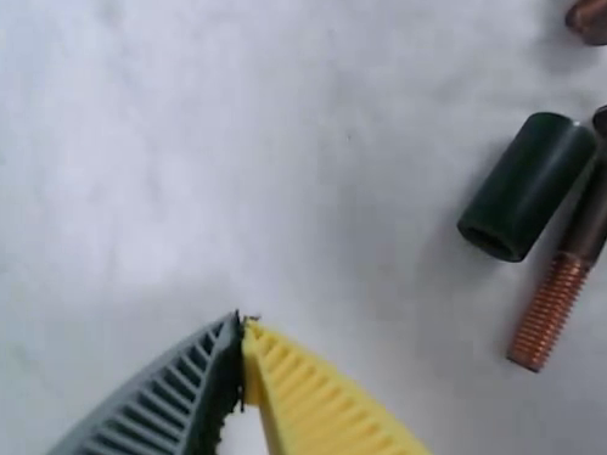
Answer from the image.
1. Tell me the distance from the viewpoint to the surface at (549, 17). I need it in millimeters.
153 mm
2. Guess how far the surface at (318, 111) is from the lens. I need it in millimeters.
149 mm
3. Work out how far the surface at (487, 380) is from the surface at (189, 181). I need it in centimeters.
9.1 cm
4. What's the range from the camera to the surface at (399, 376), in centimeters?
13.6 cm
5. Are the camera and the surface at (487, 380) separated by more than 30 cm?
No
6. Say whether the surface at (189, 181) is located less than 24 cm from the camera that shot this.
Yes
